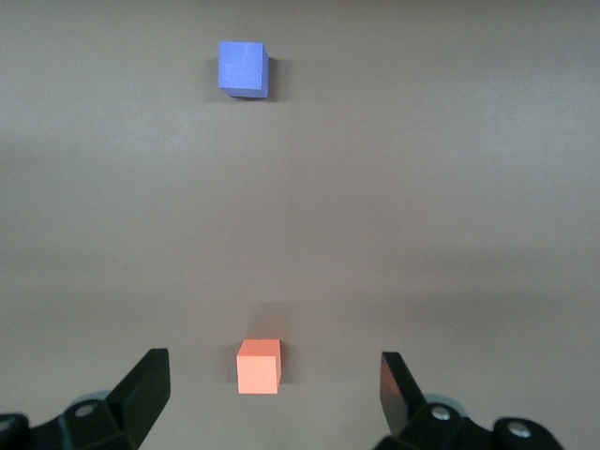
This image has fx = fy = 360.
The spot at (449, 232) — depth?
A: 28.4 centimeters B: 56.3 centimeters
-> B: 56.3 centimeters
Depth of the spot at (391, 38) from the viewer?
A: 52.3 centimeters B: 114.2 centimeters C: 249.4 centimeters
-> A: 52.3 centimeters
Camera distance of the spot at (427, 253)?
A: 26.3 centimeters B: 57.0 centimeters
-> B: 57.0 centimeters
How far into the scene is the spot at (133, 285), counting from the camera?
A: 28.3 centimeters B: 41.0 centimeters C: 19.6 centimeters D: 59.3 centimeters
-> D: 59.3 centimeters
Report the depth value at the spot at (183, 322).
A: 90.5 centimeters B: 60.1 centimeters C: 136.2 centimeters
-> B: 60.1 centimeters
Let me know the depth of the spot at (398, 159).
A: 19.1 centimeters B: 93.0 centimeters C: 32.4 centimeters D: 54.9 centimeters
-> D: 54.9 centimeters
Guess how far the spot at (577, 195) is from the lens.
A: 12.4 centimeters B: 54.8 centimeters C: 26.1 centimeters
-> B: 54.8 centimeters
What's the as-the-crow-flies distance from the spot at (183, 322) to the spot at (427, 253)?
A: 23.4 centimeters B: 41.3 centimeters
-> B: 41.3 centimeters
